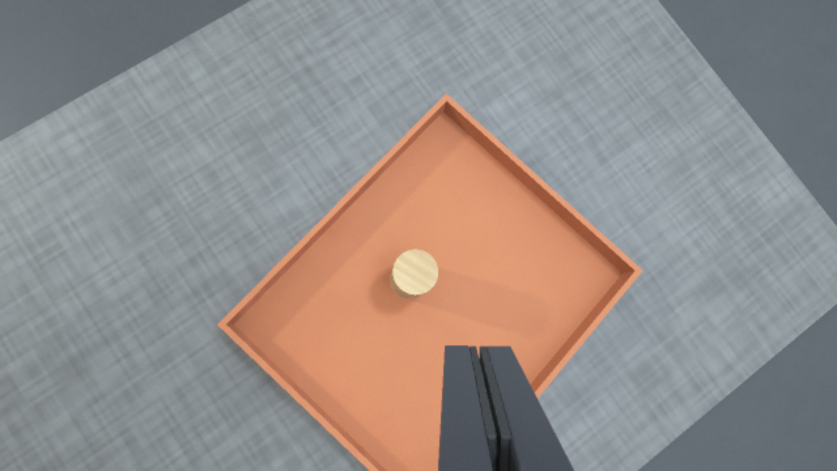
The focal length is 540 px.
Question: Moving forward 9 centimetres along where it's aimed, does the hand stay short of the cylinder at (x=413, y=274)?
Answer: Yes.

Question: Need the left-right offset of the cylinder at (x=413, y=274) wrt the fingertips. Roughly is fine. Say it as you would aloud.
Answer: Left: two centimetres.

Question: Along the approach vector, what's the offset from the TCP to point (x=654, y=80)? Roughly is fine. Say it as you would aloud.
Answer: Thirty-four centimetres.

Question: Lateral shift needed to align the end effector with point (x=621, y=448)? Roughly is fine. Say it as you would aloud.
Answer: Right: twelve centimetres.

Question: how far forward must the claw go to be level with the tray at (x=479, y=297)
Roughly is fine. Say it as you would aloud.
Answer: Twenty-seven centimetres.

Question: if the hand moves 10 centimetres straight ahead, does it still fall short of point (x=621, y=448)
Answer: Yes.

